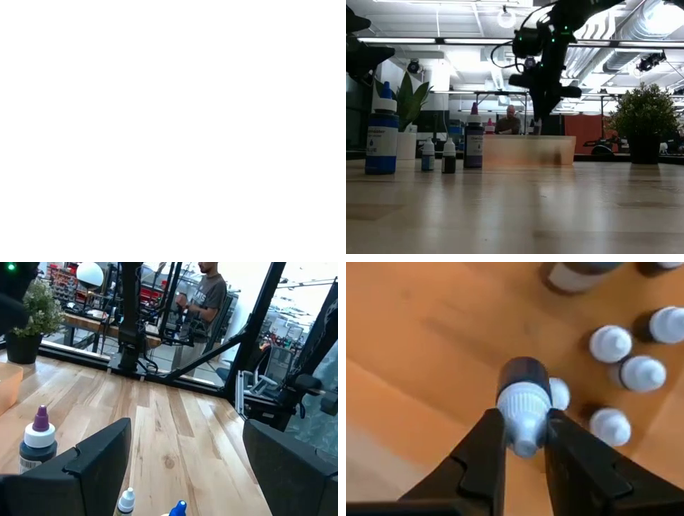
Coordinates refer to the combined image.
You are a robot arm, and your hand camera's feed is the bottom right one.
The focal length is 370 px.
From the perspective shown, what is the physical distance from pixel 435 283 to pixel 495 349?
0.053 meters

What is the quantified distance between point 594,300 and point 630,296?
0.069 feet

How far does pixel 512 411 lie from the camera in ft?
0.345

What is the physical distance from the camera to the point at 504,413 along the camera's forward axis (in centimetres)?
10.7

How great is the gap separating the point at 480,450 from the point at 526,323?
5.67 inches

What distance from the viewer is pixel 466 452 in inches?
3.03

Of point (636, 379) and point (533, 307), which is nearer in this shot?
point (636, 379)

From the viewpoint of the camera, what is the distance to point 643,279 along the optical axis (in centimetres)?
21.1

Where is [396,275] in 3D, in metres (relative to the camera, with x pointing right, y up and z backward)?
(-0.070, 0.067, -0.206)

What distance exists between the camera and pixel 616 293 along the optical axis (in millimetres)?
212

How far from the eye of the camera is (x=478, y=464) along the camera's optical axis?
71 millimetres

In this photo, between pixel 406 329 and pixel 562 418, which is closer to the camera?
pixel 562 418

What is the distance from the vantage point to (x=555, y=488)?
9.1cm

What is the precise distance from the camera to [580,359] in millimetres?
216

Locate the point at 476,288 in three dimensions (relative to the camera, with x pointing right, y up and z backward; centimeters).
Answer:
(-2.3, 5.9, -20.9)

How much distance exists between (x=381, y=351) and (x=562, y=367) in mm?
108

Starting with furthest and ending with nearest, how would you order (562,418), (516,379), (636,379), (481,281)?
1. (481,281)
2. (636,379)
3. (516,379)
4. (562,418)

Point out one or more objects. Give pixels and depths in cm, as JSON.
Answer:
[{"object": "orange tray", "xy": [375, 306], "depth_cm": 20.8}, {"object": "small dropper bottle", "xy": [523, 396], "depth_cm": 10.9}]
